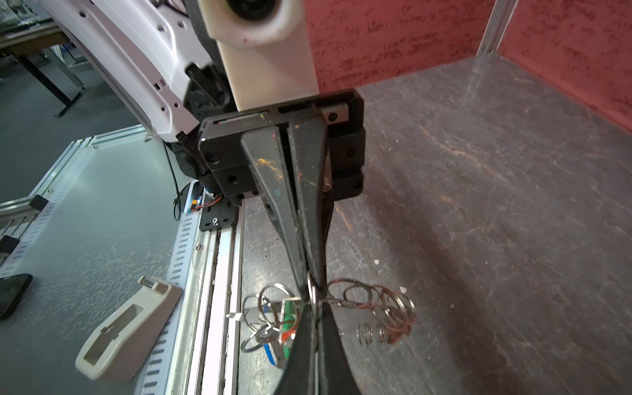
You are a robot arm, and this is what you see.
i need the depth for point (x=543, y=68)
Depth: 53.6cm.
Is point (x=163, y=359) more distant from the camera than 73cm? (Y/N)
N
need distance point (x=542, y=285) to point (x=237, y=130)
Around 39.7cm.
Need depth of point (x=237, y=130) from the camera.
The camera is 12.7cm from point (x=237, y=130).
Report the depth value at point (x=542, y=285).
Approximately 28.2cm.
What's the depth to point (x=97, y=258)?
42.2cm from the camera.
